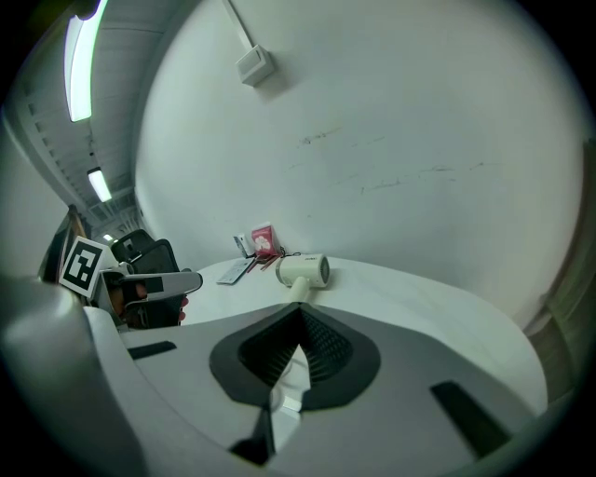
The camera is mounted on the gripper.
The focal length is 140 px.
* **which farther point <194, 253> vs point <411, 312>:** Point <194, 253>
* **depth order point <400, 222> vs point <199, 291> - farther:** Point <199, 291>
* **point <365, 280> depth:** 10.8 inches
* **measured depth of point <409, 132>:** 8.0 inches
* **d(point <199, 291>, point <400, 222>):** 27.7 inches
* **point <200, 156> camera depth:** 18.7 inches
